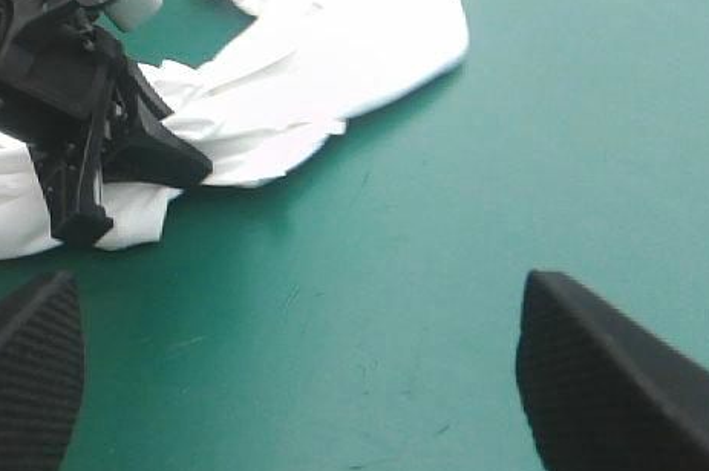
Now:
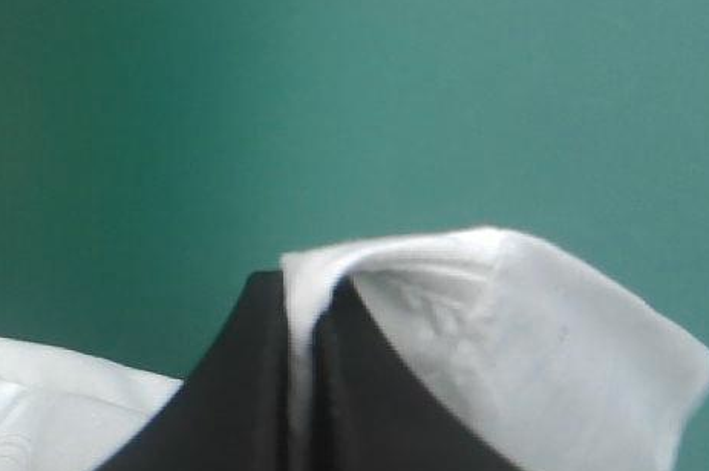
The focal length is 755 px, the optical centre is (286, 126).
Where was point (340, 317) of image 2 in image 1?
on the gripper
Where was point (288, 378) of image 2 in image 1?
on the gripper
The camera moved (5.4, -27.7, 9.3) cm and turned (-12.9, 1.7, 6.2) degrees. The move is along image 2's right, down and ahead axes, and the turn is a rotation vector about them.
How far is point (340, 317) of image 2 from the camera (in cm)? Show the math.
In image 1: it moves with the camera, so can't triangulate
Estimated depth ≈ 10.0 cm
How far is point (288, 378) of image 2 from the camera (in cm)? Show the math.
In image 1: it moves with the camera, so can't triangulate
Estimated depth ≈ 10.4 cm
